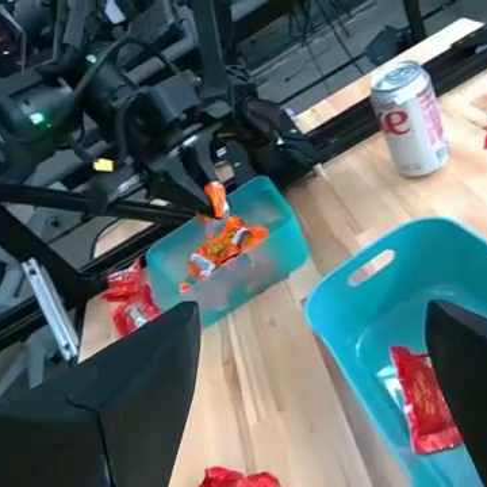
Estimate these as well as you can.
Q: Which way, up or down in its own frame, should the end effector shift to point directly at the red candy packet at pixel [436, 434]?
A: Down.
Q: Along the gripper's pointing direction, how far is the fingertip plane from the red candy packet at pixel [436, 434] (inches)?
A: 6.1 in.
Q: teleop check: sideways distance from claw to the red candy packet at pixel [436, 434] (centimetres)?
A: Right: 10.5 cm.
